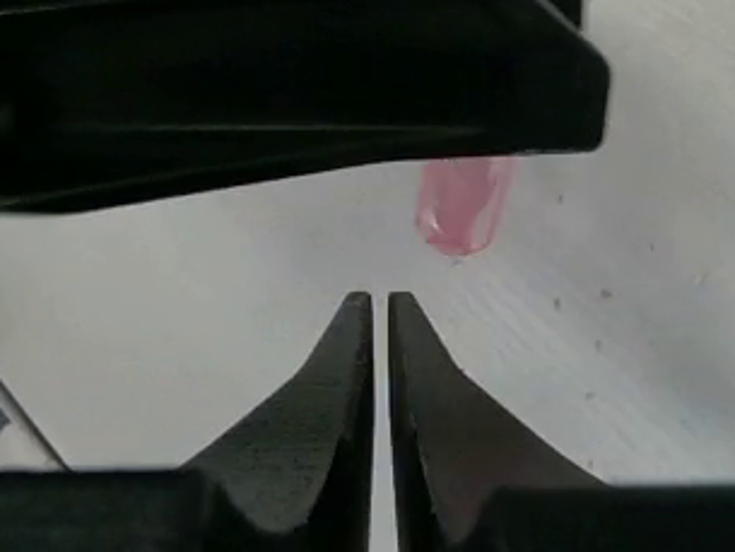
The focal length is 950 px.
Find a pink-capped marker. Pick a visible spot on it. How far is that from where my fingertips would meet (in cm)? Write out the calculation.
Where the fingertips would meet: pixel (381, 295), depth ≈ 14.9 cm
Pink-capped marker: pixel (463, 191), depth ≈ 31.8 cm
Forward = object depth - fingertip depth = 31.8 - 14.9 = 16.9 cm
Right of the fingertips ≈ 2.6 cm
Down from the fingertips ≈ -1.4 cm
Distance = √(forward² + right² + down²) = √(16.9² + 2.6² + (-1.4)²) = 17.2 cm
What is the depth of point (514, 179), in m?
0.312
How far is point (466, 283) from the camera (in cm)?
31.4
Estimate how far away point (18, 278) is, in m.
0.387
